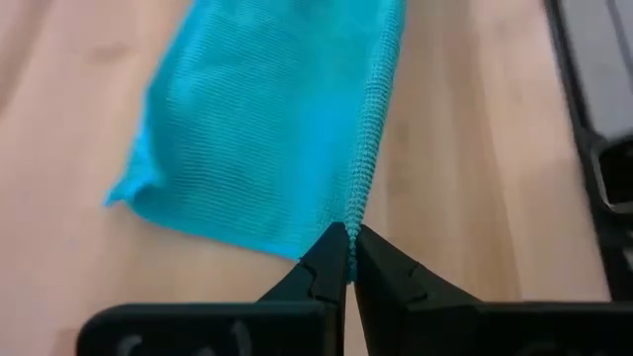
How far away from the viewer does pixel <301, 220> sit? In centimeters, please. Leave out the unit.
15
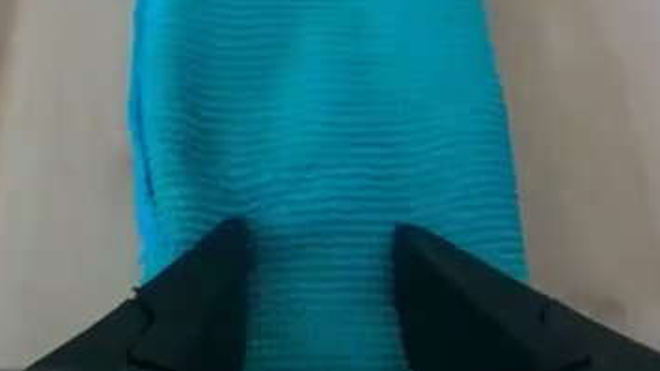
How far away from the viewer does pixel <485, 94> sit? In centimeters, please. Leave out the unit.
12
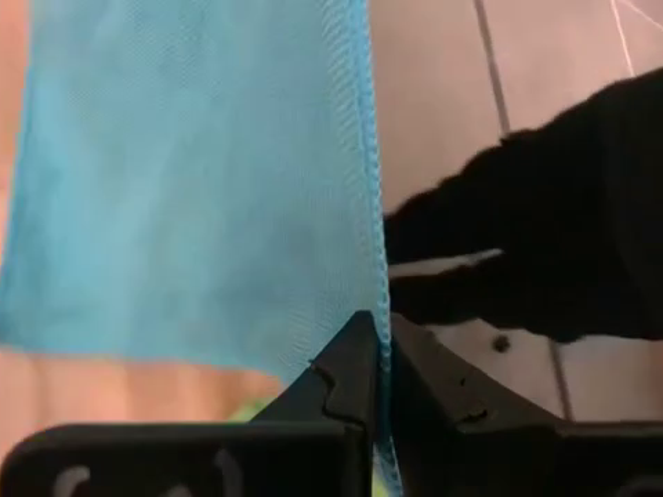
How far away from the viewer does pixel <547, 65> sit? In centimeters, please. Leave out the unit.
247
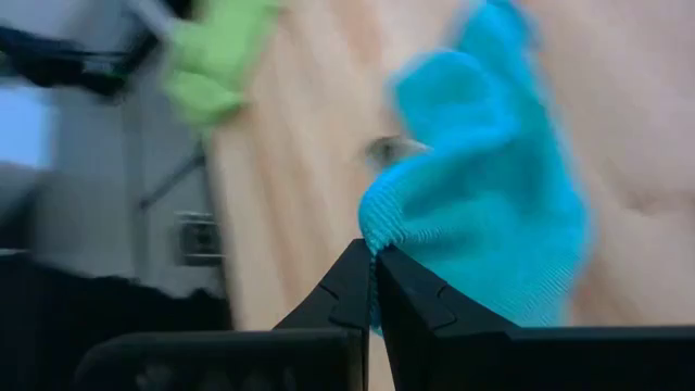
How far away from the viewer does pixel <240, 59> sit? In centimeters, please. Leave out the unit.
48
